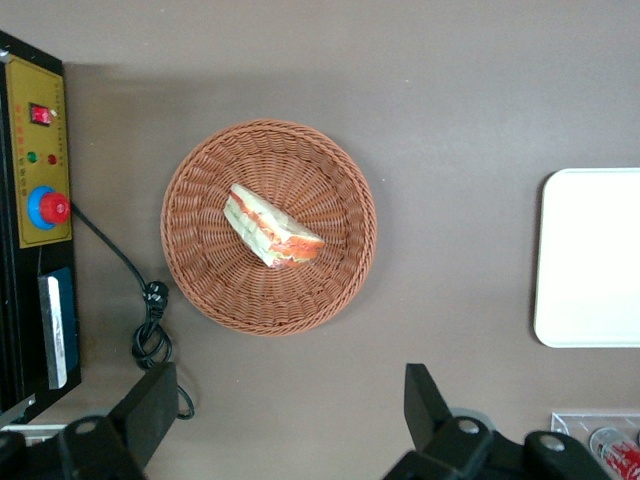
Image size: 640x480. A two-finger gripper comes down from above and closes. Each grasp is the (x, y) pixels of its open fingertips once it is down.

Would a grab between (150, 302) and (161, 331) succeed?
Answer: No

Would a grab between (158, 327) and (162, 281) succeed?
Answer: No

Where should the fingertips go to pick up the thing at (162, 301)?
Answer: [[129, 321], [171, 325]]

